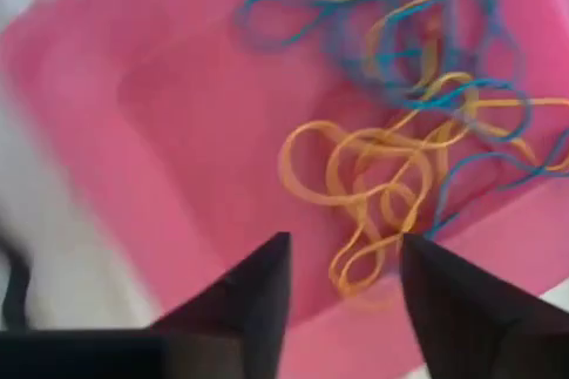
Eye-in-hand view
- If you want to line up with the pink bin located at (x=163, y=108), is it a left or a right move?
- left
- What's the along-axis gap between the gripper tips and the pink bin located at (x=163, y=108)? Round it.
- approx. 10 centimeters
